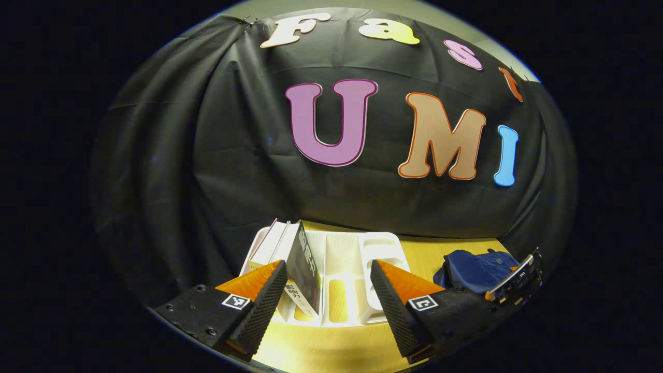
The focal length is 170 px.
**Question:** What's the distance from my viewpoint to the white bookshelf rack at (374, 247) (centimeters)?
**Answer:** 35.5

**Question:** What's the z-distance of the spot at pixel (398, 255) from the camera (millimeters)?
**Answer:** 326

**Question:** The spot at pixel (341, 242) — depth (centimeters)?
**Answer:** 37.7

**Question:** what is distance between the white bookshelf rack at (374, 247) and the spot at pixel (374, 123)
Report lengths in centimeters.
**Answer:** 36.3

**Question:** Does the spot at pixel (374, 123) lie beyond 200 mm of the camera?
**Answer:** yep

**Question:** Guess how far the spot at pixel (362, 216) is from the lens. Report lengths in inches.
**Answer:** 23.4

